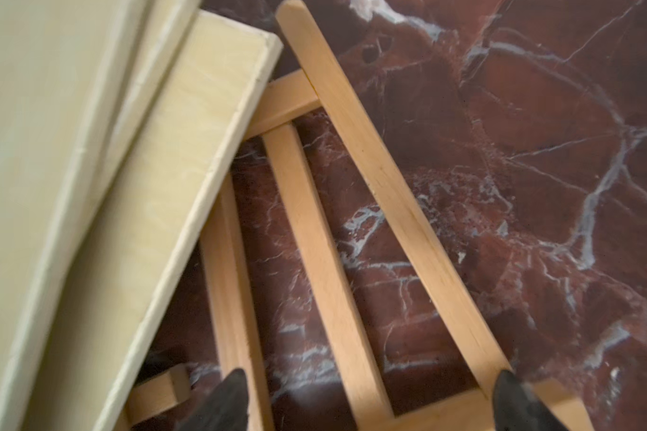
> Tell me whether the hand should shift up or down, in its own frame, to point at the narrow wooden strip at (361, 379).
down
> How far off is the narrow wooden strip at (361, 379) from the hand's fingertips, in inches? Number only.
3.3
